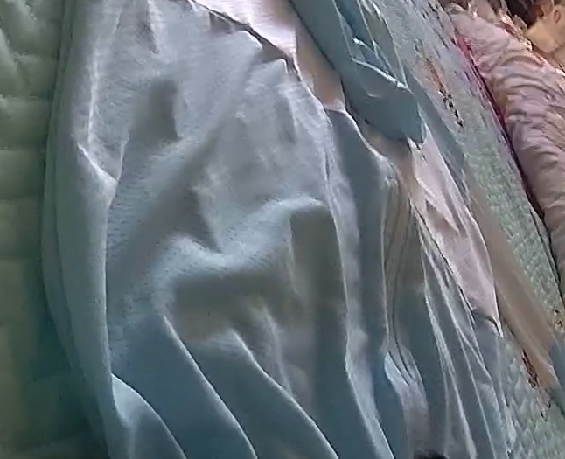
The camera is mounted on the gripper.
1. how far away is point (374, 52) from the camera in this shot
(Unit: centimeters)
About 54.1 cm.
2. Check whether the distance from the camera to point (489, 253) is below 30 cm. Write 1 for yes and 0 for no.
0
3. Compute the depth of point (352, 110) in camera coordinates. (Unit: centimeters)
About 44.9 cm.
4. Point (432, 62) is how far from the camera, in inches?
About 38.0 in.
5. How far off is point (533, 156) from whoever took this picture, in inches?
About 54.7 in.
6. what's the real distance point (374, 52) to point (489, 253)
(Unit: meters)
About 0.233 m.
